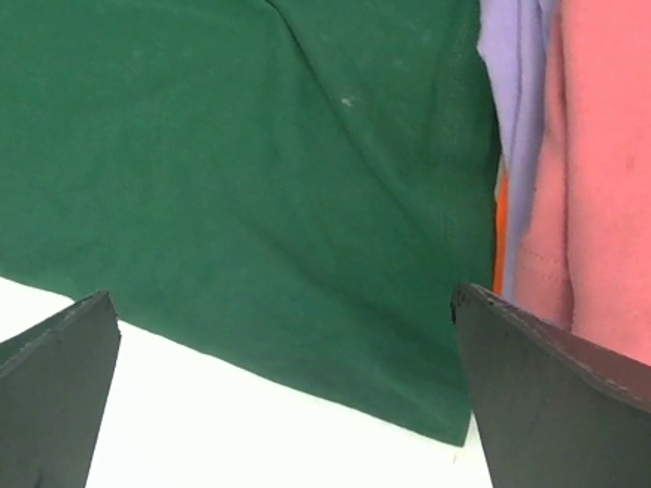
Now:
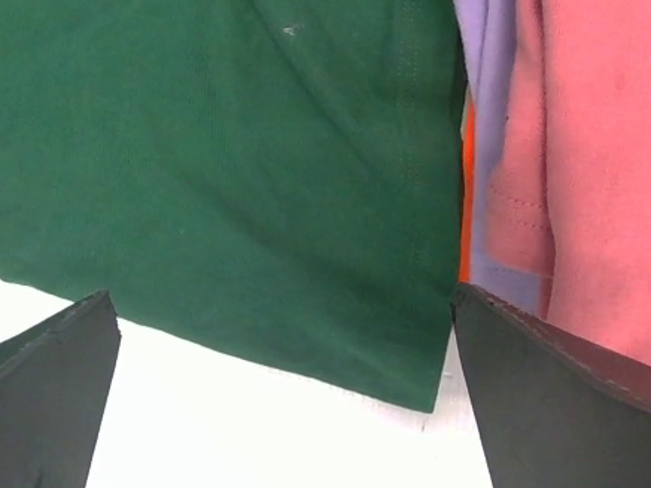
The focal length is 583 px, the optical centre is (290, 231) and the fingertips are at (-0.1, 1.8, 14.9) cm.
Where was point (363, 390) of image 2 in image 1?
[398, 421]
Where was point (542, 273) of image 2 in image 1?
[563, 320]
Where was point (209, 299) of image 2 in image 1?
[264, 333]
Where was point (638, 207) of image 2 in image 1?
[645, 268]
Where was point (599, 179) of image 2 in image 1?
[612, 243]
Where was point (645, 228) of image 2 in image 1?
out of view
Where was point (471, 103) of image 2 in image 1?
[504, 173]
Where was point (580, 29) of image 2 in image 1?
[597, 118]
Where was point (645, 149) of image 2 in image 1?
out of view
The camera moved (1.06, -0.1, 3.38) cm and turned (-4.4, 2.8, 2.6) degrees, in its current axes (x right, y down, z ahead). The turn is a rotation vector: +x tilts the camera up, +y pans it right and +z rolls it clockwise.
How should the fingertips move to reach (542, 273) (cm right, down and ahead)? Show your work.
Match in image 1: (563, 320)
Lens distortion: small, but the parallax is too slight for a reliable depth
Estimated depth ~ 16.4 cm
Right of the camera = (x - centre x) * depth / focal length = (542 - 290) * 16.4 / 583 = 7.1 cm
Down from the camera = (y - centre y) * depth / focal length = (273 - 231) * 16.4 / 583 = 1.2 cm
Offset = (right, down, depth) - fingertips = (7.1, 1.2, 16.4) - (-0.1, 1.8, 14.9) = (7.2, -0.6, 1.5) cm
Between the fingers? no
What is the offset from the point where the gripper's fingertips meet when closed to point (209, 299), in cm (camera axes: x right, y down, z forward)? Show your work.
Match in image 1: (264, 333)
Lens distortion: small
Without the rotation = (264, 333) rotated by (4.4, -2.8, -2.6) degrees = (239, 289)
Shift in x = 239 - 209 = 30 px
Pixels from centre = 239 - 290 = -51 px
Depth = (focal length * move right - pixels from centre * move ahead) / shift = (583 * 1.06 - (-51) * 3.38) / 30 = (617.98 - (-172.38)) / 30 = 790.36 / 30 = 26.3 cm
Right of the camera = (x - centre x) * depth / focal length = (209 - 290) * 26.3 / 583 = -3.7 cm
Down from the camera = (y - centre y) * depth / focal length = (299 - 231) * 26.3 / 583 = 3.1 cm
Offset = (right, down, depth) - fingertips = (-3.7, 3.1, 26.3) - (-0.1, 1.8, 14.9) = (-3.6, 1.3, 11.4) cm
Between the fingers? no
